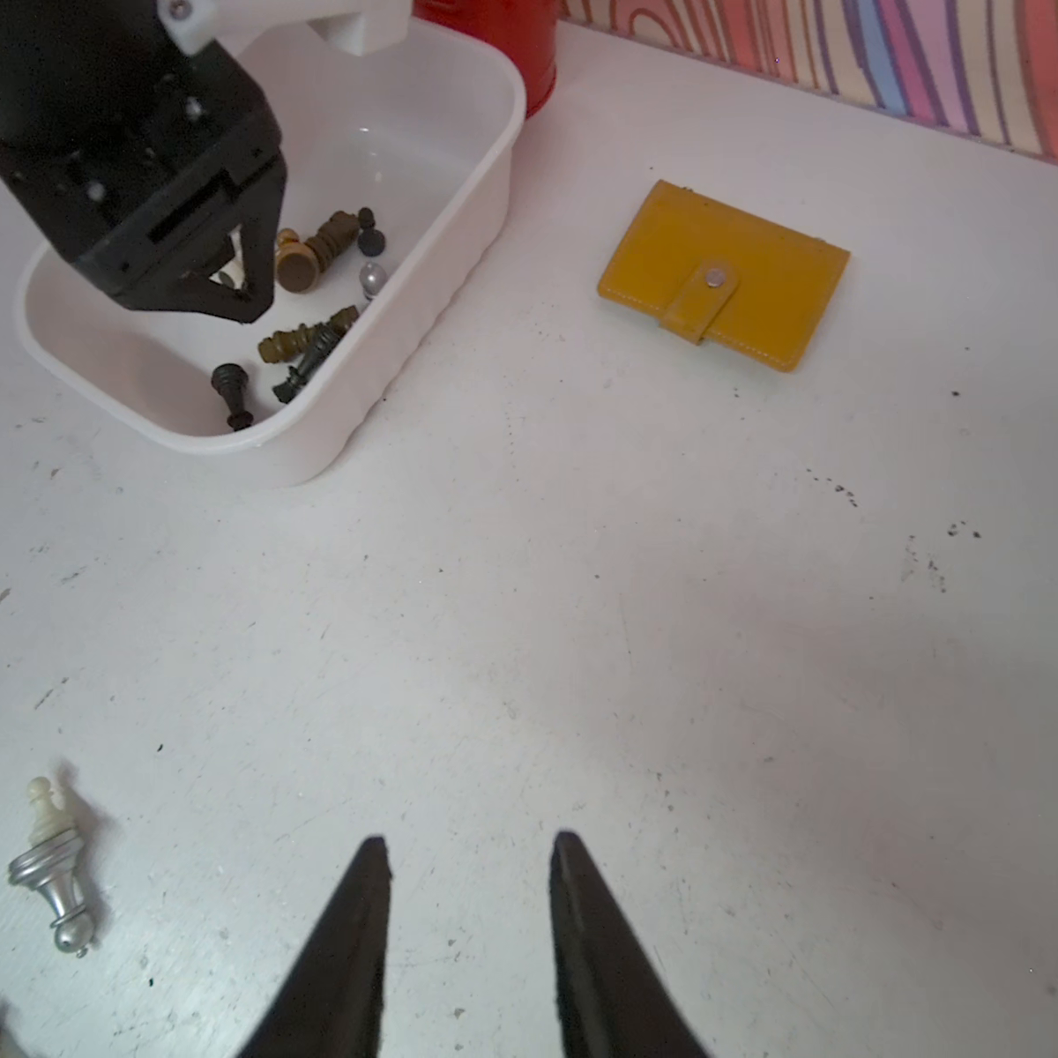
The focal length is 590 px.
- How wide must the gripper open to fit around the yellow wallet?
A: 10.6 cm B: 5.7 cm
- A
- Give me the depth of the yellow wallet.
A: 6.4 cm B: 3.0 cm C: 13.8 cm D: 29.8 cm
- D
